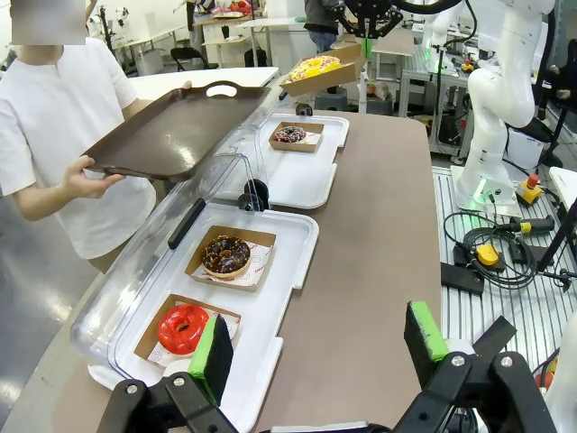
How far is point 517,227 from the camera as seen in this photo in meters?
0.77

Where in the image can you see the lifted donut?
[313,68]

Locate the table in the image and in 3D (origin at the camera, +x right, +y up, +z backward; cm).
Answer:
(370, 234), at (19.2, -2.5, -69.5)

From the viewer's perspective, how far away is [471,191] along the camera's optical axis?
0.89m

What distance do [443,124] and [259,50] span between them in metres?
2.53

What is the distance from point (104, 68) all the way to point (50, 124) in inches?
8.01

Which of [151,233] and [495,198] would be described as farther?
[495,198]

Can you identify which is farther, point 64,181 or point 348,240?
point 348,240

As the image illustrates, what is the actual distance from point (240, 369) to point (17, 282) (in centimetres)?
201.3

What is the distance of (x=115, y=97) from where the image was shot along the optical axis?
0.68m

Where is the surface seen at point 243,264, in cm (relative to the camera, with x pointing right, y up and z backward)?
(-6.9, -7.5, -58.6)

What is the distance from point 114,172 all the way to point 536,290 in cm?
98.1

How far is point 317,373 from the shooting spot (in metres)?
0.46

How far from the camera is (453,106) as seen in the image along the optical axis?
95.94 inches

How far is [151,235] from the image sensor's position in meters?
0.52

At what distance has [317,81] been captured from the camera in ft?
1.88

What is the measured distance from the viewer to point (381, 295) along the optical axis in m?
0.57

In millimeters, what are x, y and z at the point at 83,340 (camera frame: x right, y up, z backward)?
(-276, -163, -377)

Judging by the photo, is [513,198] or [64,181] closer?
[64,181]
